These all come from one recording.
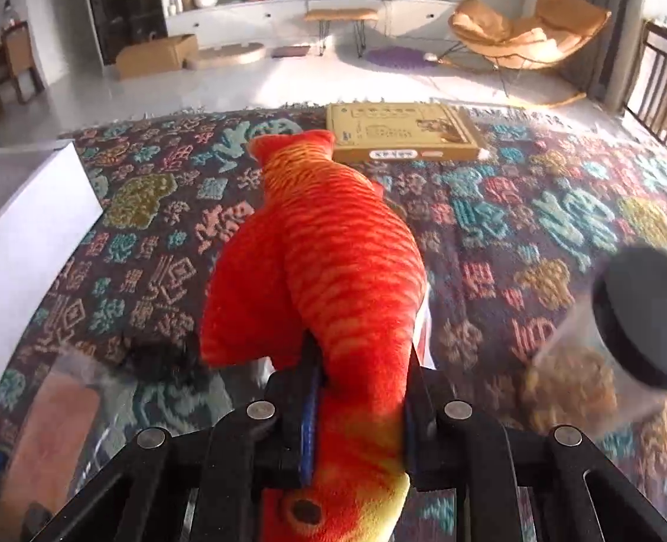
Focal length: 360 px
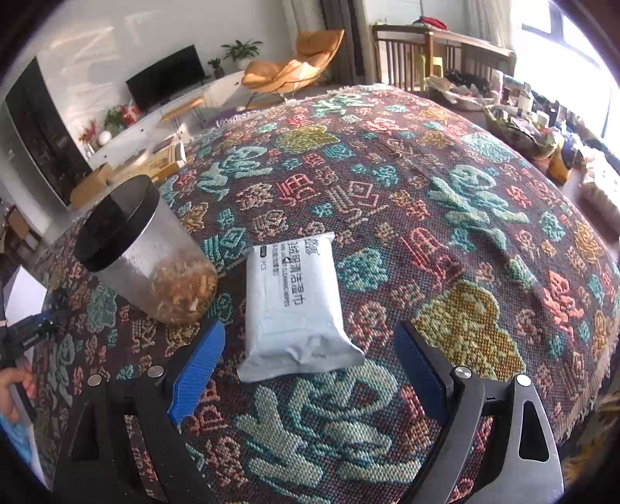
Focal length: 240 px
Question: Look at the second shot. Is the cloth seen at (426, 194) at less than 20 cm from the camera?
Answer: No

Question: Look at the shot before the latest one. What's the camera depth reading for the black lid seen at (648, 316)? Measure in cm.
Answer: 12 cm

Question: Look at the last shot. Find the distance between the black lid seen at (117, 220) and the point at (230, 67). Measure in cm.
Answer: 278 cm

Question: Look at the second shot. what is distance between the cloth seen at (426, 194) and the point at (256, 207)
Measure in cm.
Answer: 20 cm

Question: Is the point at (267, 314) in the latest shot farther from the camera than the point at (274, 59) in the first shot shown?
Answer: No

